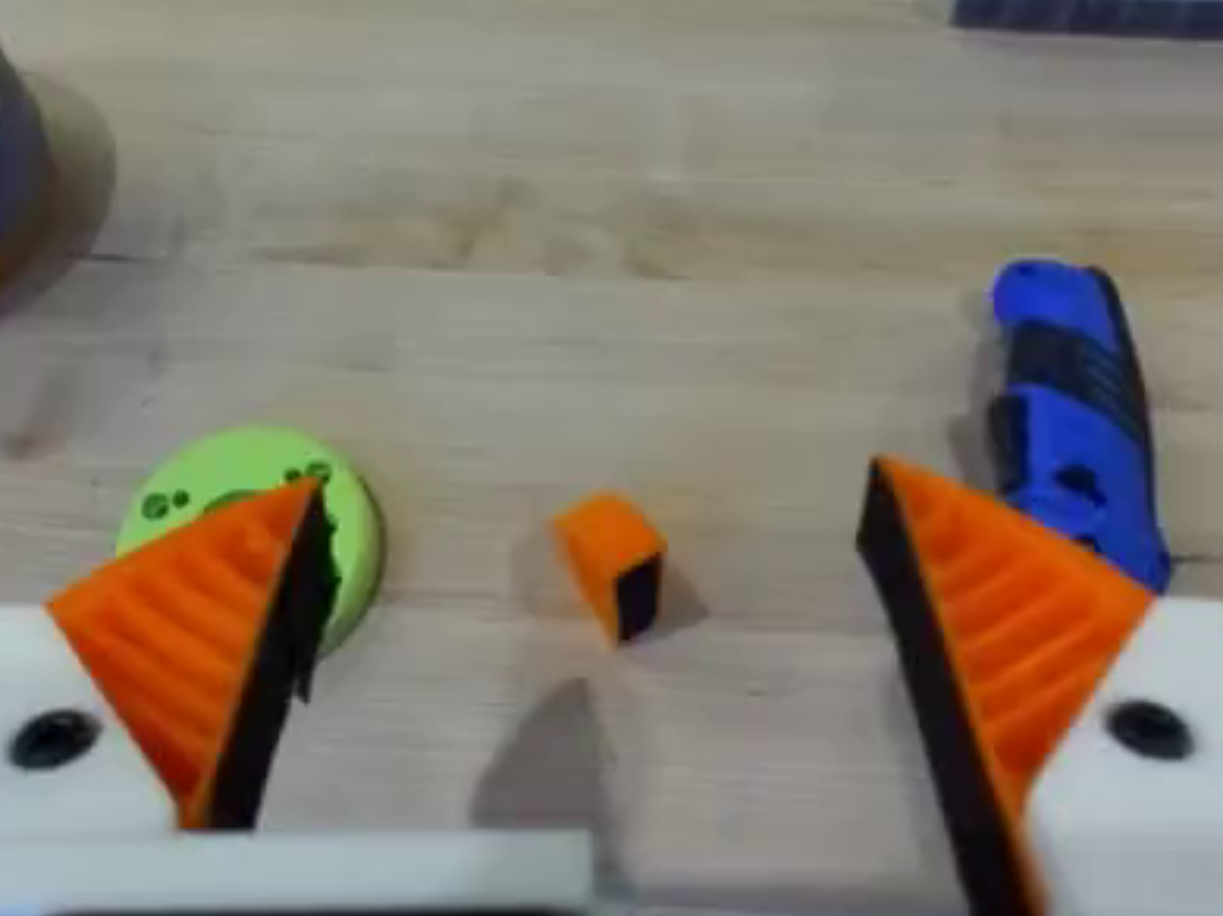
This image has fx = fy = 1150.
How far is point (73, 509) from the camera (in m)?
0.425
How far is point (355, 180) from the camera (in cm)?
47.9
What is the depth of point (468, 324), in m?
0.449
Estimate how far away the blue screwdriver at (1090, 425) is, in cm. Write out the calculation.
True size ~ 5.1 cm
Endpoints: (990, 438), (1148, 418)
Apparent size = sqrt((1148 - 990)**2 + (438 - 418)**2) = 159 px
Distance from the camera = focal length * true size / apparent size = 1150 * 5.1 / 159 = 36.9 cm
